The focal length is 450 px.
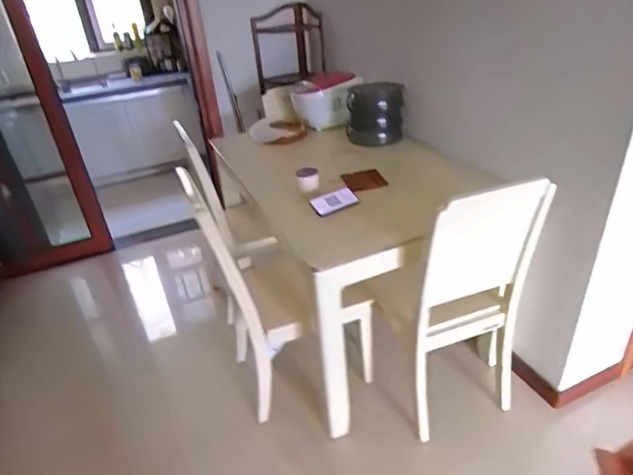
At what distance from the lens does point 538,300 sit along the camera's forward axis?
1.441 meters

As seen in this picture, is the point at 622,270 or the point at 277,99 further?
the point at 277,99

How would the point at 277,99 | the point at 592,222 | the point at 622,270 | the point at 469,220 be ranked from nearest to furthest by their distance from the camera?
the point at 469,220 < the point at 592,222 < the point at 622,270 < the point at 277,99

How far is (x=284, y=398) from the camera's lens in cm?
174.6

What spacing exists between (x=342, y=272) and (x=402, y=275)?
0.284m

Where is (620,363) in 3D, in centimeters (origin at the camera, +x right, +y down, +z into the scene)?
(108.1, 44.8, 160.4)

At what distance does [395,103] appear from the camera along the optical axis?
1871 mm

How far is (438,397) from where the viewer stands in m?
1.686

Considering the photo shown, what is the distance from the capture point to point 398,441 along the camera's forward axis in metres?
1.722

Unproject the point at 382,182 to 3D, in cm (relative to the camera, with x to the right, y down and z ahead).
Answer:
(24.4, -20.2, 166.9)

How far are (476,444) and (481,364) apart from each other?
283 mm

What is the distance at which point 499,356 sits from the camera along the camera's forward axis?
60.61 inches

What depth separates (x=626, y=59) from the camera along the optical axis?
110.2 cm

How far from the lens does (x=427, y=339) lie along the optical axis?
140.2 centimetres

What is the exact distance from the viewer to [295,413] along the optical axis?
68.83 inches

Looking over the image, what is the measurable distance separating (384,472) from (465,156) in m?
1.204

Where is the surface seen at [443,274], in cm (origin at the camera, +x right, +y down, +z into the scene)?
(35.0, 10.2, 124.4)

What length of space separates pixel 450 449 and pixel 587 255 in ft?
2.793

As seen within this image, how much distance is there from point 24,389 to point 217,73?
161.5 cm

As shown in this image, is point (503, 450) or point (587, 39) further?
point (503, 450)

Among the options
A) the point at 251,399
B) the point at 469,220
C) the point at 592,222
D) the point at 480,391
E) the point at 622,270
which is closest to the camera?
the point at 469,220

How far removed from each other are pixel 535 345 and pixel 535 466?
414 mm

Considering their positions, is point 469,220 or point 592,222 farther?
point 592,222
